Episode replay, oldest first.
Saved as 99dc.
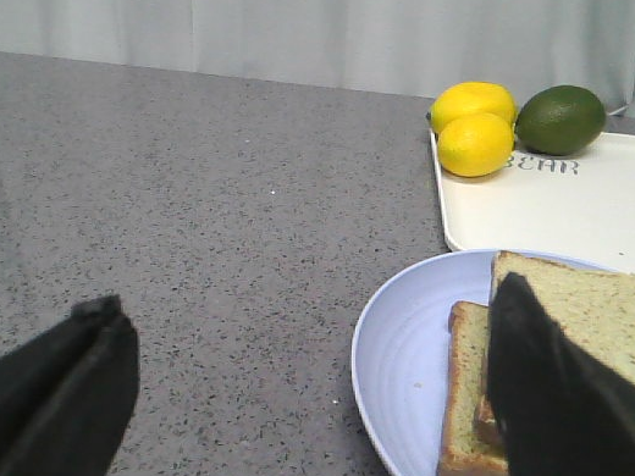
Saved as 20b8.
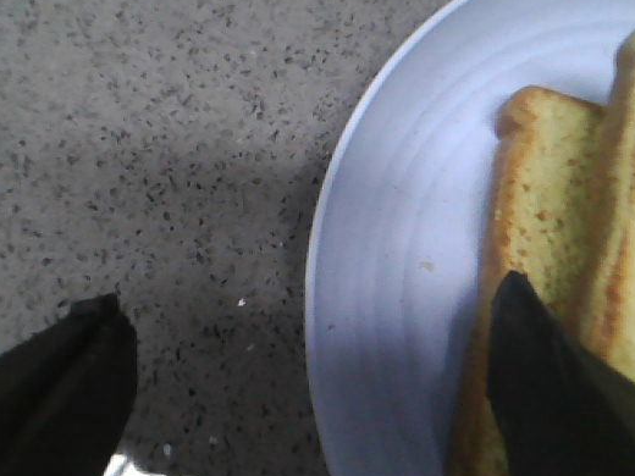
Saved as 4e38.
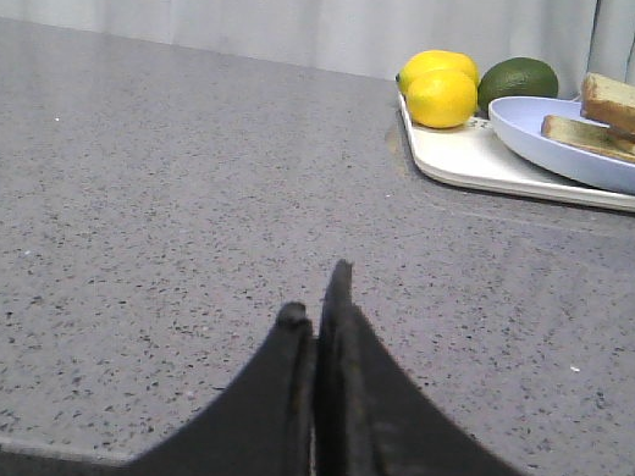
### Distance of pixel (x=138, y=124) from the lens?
47.1 centimetres

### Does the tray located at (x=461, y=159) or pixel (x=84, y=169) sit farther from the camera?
The tray located at (x=461, y=159)

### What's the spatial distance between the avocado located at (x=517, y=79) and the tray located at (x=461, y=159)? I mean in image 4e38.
15.9 centimetres

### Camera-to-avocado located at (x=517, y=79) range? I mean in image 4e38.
59.6 centimetres

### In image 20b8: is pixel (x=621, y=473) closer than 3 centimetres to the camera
Nope

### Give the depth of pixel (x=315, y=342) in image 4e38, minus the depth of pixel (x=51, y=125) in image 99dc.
-46.2 centimetres

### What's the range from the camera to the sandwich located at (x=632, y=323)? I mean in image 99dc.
30.1 centimetres

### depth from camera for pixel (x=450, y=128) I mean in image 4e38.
57.5 centimetres

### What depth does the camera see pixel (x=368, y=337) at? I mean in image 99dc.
32.2 centimetres

